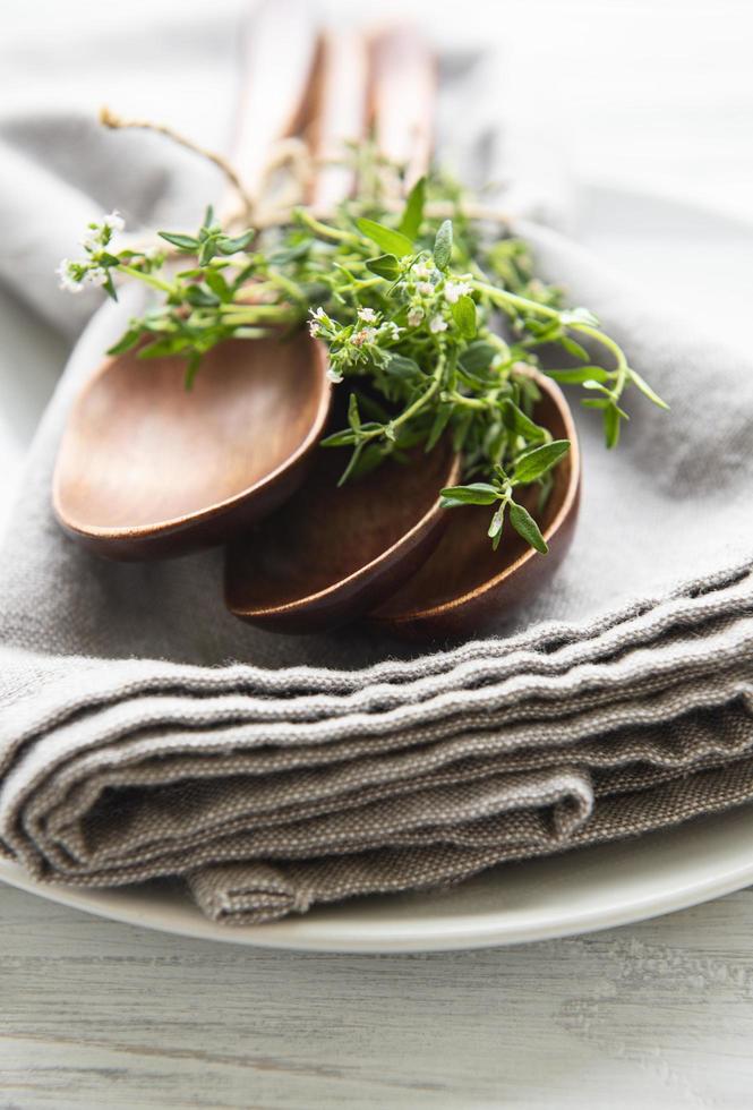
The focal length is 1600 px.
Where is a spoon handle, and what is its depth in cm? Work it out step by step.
Location: (335, 114)
Endpoints: (326, 212), (347, 28)
Size in pixels = sqrt((347 - 326)^2 + (212 - 28)^2) = 185 px
Real size ≈ 3.8 cm
Depth = focal length * real size / size in pixels = 1600 * 3.8 / 185 = 32.9 cm
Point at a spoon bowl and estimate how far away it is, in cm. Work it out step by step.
Location: (189, 445)
Endpoints: (56, 513), (325, 377)
Size in pixels = sqrt((325 - 56)^2 + (513 - 377)^2) = 301 px
Real size ≈ 4.7 cm
Depth = focal length * real size / size in pixels = 1600 * 4.7 / 301 = 25.0 cm
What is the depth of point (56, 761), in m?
0.20
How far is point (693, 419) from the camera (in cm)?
25.6
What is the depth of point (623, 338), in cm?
26.8
